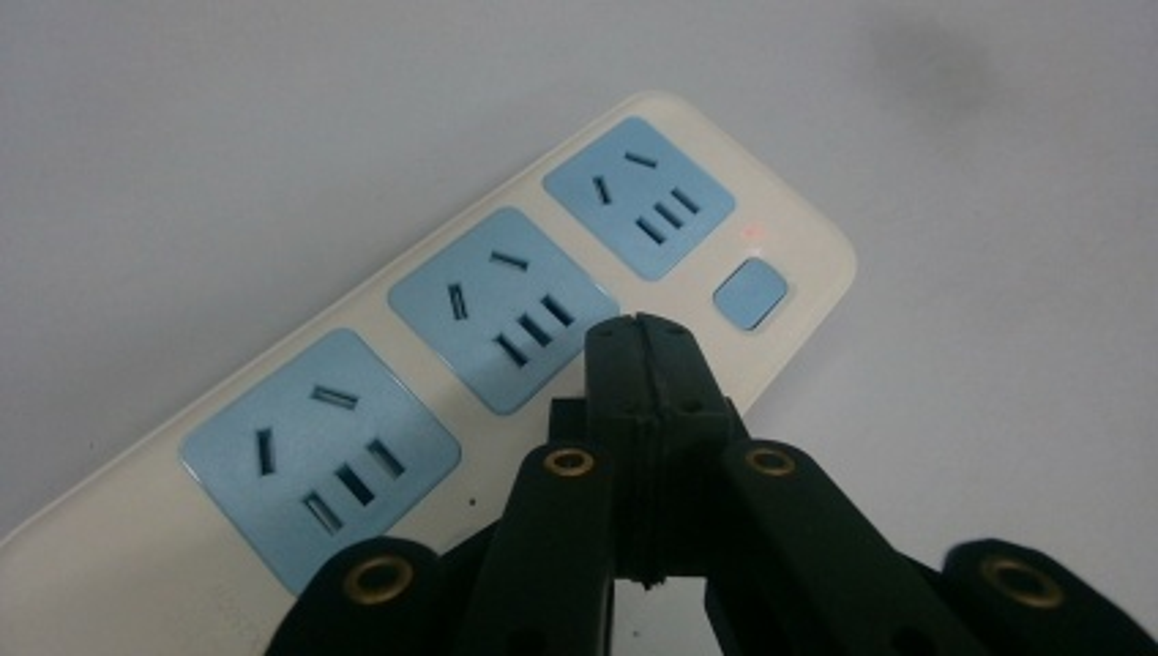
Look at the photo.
Input: Could you check if the power strip is to the left or right of the small blue square button in this image?
Output: Left.
Input: The small blue square button stays where it is. Does the power strip need to move up or down in the image to get there?
Output: Up.
Input: In the robot's view, is the small blue square button wider than 26 mm? Return a boolean.
Output: False
